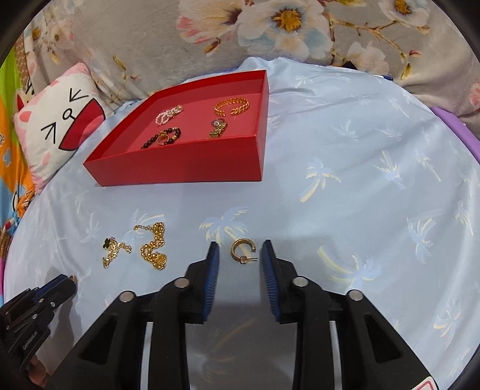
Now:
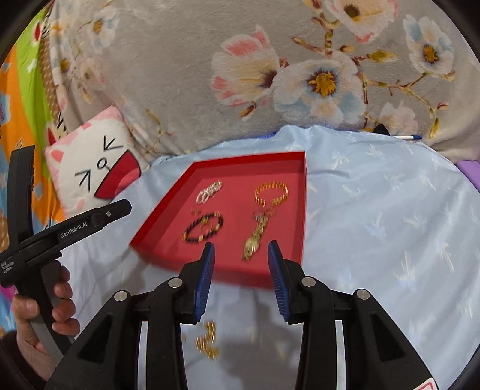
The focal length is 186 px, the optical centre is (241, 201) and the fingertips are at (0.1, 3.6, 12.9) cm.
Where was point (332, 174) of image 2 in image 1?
[295, 92]
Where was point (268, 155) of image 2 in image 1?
[228, 75]
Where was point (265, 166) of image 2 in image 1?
[226, 86]
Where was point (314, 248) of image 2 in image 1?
[275, 141]
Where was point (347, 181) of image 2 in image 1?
[312, 97]
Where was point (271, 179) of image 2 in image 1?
[231, 97]
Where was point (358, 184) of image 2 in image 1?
[324, 99]
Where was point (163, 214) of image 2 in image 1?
[121, 135]
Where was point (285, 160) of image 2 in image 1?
[245, 80]
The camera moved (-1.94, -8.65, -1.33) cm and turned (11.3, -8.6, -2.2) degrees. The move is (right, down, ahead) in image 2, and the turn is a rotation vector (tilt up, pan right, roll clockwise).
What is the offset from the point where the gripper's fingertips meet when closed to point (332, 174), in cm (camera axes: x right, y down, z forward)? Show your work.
In image 1: (295, 92)
Lens distortion: too large to triangulate
Estimated depth ≈ 31.2 cm
Right of the camera ≈ 16.8 cm
Down from the camera ≈ -5.1 cm
From the fingertips = (right, down, depth) - fingertips = (16.8, -5.1, 31.2) - (0.1, 3.6, 12.9) = (16.7, -8.7, 18.3) cm
Between the fingers? no
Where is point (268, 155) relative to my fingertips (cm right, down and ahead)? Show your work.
In image 1: (228, 75)
Lens distortion: too large to triangulate
Estimated depth ≈ 34.4 cm
Right of the camera ≈ 5.2 cm
Down from the camera ≈ -8.9 cm
From the fingertips = (right, down, depth) - fingertips = (5.2, -8.9, 34.4) - (0.1, 3.6, 12.9) = (5.1, -12.5, 21.5) cm
Between the fingers? no
